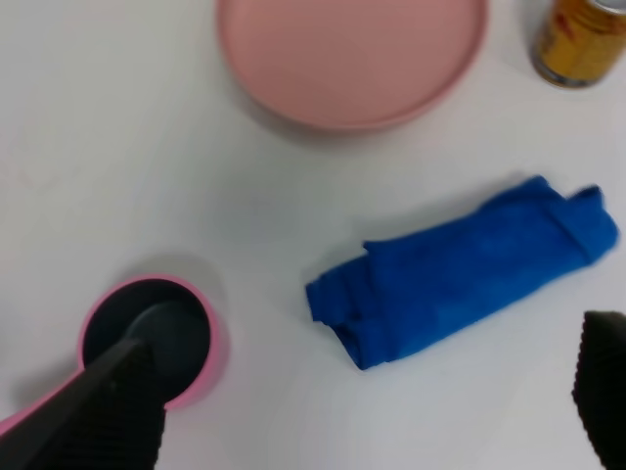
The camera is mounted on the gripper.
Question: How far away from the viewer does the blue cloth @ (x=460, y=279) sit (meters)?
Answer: 0.365 m

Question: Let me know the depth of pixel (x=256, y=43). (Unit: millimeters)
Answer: 495 mm

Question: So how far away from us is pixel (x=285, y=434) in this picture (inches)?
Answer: 15.4 in

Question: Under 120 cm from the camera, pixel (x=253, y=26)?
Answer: yes

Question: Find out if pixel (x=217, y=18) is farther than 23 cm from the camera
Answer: yes

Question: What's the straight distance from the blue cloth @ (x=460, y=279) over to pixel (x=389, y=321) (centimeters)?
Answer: 5.1 cm

